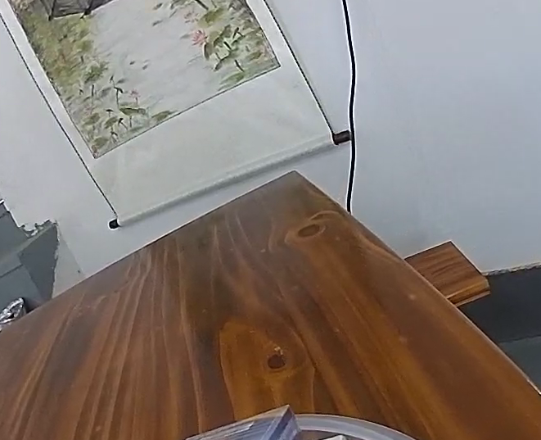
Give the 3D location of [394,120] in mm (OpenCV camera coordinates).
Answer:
(279, -236, 1121)

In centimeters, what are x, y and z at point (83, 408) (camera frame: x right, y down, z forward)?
(-16.5, 15.9, 39.6)

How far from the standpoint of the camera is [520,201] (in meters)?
1.094

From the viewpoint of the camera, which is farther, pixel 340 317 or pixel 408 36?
pixel 408 36

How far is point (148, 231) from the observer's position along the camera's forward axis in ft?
4.901

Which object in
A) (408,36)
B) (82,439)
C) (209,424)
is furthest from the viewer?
(408,36)

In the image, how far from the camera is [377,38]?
1052 mm

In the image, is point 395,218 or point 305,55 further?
point 395,218

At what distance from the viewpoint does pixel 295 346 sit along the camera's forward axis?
1.129 ft

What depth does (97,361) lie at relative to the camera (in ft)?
1.548

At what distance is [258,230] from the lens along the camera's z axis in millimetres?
614

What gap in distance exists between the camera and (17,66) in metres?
1.374

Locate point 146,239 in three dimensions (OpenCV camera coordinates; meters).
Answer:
(-0.376, 0.053, 1.509)

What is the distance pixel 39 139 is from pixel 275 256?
1251mm

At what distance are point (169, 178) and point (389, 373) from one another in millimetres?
1191

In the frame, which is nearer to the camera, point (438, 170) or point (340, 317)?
point (340, 317)

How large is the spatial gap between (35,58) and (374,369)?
1425mm

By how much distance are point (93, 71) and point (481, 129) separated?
1007mm

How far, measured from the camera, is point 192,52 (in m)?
1.207

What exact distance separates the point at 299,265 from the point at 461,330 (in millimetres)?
206

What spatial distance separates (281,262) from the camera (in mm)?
491

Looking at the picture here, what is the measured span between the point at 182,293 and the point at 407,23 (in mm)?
806

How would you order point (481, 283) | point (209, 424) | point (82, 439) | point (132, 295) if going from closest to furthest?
point (209, 424), point (82, 439), point (132, 295), point (481, 283)
